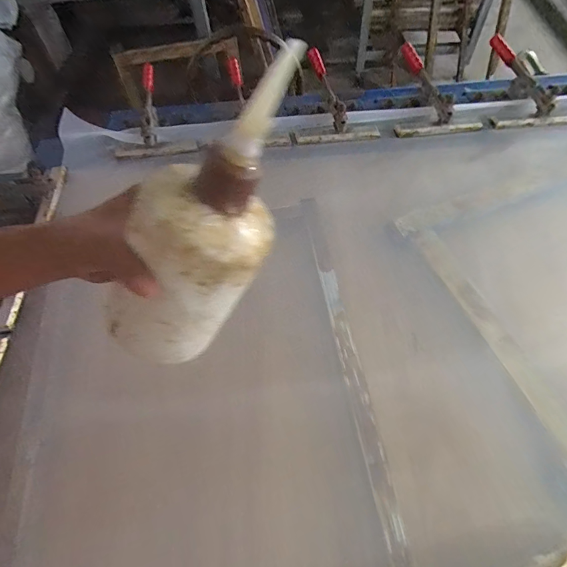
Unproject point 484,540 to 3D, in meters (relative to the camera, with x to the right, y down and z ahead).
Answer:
(0.196, 0.250, 0.362)

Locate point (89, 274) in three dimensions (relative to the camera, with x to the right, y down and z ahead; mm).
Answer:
(-156, -7, 299)

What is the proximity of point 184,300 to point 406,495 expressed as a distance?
312mm

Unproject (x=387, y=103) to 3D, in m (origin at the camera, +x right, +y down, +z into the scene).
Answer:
(0.210, -0.363, 0.749)

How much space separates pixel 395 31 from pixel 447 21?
0.251 m

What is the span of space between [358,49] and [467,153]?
1.616 metres

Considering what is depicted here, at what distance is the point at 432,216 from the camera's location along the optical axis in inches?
22.73

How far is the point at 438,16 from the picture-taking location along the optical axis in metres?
1.788

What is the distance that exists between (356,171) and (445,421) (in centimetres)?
41.3

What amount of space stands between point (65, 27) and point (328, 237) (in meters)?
1.456

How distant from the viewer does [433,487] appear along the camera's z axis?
388 millimetres

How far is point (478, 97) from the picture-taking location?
75.0 centimetres

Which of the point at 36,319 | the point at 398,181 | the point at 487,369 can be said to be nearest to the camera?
the point at 487,369

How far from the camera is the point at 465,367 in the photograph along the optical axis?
1.458 ft

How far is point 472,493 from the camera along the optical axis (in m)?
0.384

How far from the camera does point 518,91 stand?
2.327 feet

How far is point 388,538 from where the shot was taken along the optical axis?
365 millimetres

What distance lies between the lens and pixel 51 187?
0.602 metres

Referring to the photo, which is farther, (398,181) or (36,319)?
(398,181)

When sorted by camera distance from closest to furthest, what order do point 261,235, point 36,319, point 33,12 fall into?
point 261,235, point 36,319, point 33,12

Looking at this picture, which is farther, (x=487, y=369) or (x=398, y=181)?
(x=398, y=181)

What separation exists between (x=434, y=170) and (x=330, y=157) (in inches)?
6.97

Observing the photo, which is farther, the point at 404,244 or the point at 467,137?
the point at 467,137
